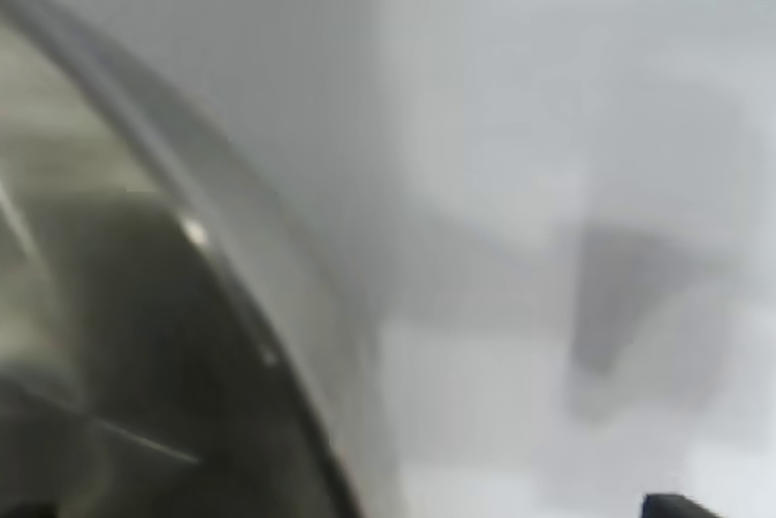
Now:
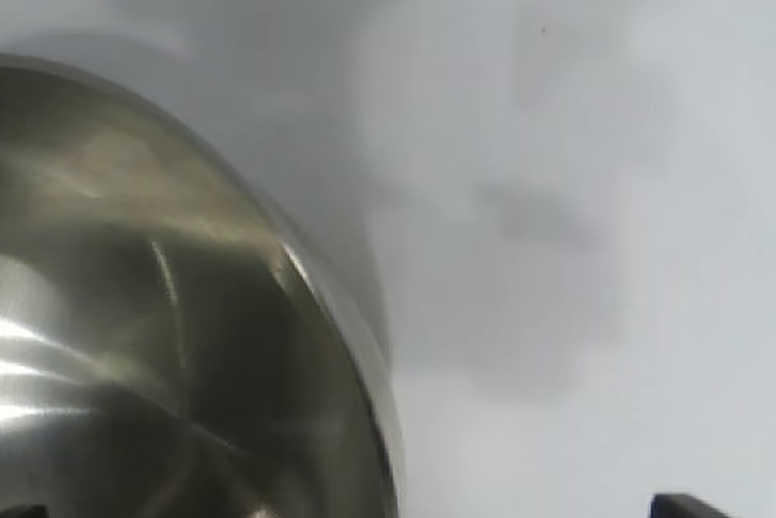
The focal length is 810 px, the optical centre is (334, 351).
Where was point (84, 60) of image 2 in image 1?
out of view
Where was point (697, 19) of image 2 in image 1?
out of view
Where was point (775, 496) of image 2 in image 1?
out of view
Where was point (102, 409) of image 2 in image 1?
out of view
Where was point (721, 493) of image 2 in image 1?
out of view
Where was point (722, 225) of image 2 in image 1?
out of view
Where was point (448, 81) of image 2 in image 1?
out of view
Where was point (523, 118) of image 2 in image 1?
out of view
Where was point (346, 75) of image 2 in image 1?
out of view
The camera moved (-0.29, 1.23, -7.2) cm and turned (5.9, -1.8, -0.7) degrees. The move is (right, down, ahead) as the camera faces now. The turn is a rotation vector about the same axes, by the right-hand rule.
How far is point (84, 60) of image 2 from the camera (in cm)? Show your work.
In image 1: out of view, so can't triangulate
Depth ≈ 26.4 cm
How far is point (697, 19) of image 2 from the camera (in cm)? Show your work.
In image 1: out of view, so can't triangulate
Depth ≈ 20.9 cm
